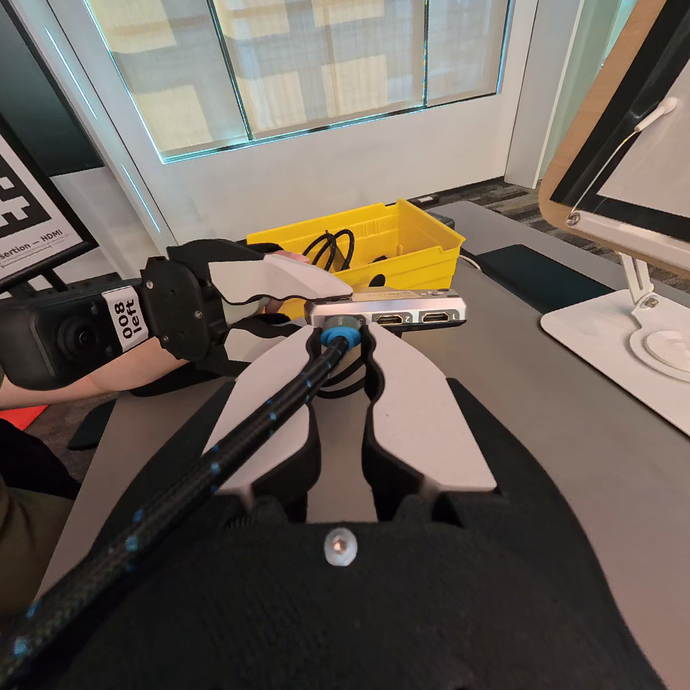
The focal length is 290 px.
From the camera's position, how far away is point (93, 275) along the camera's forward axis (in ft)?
8.12

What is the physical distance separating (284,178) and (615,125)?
2.69 m

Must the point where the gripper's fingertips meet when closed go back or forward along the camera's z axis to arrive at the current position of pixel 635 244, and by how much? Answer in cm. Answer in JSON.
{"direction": "forward", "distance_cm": 8.7}

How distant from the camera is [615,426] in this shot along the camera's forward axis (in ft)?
0.87

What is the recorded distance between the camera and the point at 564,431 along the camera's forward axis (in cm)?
26.9

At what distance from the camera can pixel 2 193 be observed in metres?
0.60

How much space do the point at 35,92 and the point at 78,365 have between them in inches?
53.20

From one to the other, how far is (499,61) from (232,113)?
2.32m

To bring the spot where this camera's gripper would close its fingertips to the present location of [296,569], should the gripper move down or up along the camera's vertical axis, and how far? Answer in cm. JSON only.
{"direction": "down", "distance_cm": 4.4}

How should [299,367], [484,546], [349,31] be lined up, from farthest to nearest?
1. [349,31]
2. [299,367]
3. [484,546]

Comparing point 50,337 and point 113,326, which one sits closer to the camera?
point 50,337

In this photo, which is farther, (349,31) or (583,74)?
(583,74)

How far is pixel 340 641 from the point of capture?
0.133ft

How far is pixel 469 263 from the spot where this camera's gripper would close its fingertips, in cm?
44.2

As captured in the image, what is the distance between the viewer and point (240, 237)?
269.3 centimetres

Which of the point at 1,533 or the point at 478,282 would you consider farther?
the point at 478,282

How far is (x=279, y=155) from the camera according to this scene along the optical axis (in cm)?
241.3

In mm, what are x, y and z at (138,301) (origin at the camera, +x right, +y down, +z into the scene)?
(-147, -31, 206)

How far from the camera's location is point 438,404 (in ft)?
0.28

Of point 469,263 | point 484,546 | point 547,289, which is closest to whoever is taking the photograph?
point 484,546

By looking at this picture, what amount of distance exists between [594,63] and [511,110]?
593 millimetres

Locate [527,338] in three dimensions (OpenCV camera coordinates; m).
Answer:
(0.228, -0.008, 0.362)

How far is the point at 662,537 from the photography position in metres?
0.20

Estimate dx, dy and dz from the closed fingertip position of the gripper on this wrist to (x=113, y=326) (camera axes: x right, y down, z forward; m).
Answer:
(-0.143, -0.005, 0.035)

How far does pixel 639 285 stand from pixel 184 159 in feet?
9.33

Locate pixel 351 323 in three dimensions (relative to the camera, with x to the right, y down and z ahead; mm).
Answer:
(3, -10, 140)

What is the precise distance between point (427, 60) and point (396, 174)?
0.82 m
